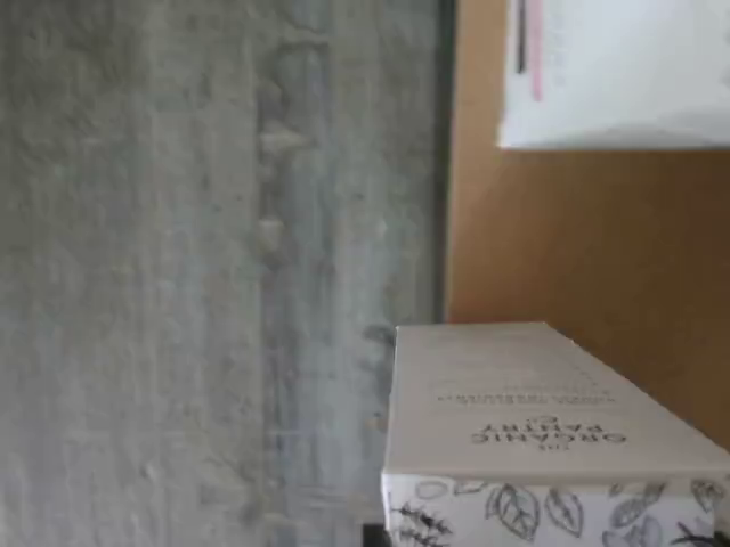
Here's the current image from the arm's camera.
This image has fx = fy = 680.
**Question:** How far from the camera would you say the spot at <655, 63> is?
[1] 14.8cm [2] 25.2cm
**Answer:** [1] 14.8cm

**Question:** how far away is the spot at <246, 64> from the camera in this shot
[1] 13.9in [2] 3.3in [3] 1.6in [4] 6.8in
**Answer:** [1] 13.9in

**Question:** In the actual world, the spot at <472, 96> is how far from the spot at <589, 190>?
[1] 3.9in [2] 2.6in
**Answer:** [2] 2.6in

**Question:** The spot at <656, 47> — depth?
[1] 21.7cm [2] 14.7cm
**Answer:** [2] 14.7cm

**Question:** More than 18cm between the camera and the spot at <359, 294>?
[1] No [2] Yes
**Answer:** [2] Yes

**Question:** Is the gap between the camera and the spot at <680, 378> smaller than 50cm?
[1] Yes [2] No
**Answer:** [1] Yes

